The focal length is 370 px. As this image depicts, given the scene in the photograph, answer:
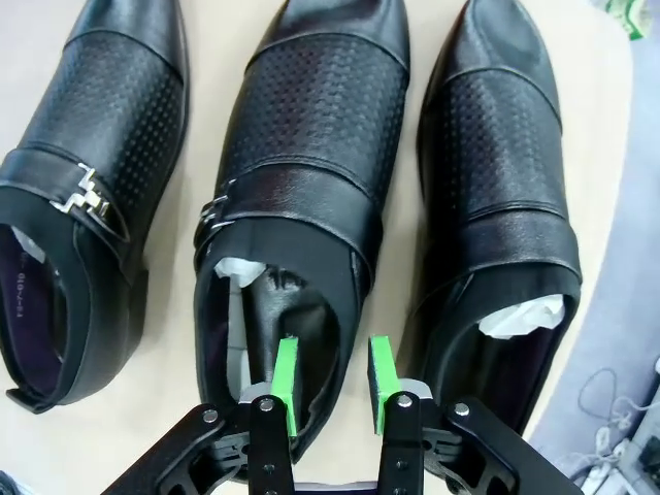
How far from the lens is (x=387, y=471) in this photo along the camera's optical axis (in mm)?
76

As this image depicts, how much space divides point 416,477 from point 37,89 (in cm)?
31.9

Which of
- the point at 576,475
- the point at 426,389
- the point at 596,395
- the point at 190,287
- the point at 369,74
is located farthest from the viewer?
the point at 576,475

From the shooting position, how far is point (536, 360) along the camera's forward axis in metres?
0.162

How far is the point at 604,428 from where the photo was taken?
1.313 metres

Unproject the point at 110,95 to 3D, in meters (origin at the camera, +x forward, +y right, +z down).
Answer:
(0.154, -0.110, -0.081)

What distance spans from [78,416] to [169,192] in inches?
8.83

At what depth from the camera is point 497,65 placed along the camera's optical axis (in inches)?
6.38

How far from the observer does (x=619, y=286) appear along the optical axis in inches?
45.78

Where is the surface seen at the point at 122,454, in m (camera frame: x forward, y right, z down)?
(0.266, -0.186, 0.179)

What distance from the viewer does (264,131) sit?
0.488 feet

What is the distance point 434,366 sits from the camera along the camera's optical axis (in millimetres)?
147

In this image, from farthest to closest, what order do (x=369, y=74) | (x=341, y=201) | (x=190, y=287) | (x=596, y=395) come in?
1. (x=596, y=395)
2. (x=190, y=287)
3. (x=369, y=74)
4. (x=341, y=201)

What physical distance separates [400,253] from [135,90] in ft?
0.584

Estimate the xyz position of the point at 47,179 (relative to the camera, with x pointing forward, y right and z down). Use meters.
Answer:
(0.132, -0.126, -0.034)

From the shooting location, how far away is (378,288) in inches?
9.01

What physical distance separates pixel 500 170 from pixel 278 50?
0.387ft

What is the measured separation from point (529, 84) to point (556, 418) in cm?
161.5

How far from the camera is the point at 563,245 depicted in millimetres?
130

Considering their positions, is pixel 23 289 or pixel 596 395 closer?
pixel 23 289

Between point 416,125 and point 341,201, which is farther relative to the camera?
point 416,125

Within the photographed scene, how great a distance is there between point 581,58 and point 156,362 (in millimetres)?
373
